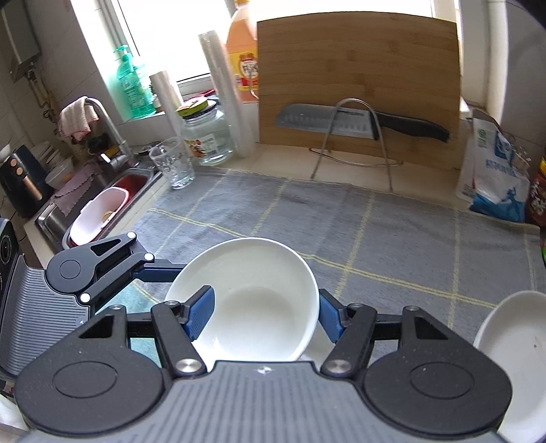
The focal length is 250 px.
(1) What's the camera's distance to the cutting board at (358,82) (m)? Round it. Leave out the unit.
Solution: 0.33
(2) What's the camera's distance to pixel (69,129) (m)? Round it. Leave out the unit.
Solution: 0.57
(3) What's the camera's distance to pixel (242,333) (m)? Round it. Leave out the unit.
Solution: 0.16
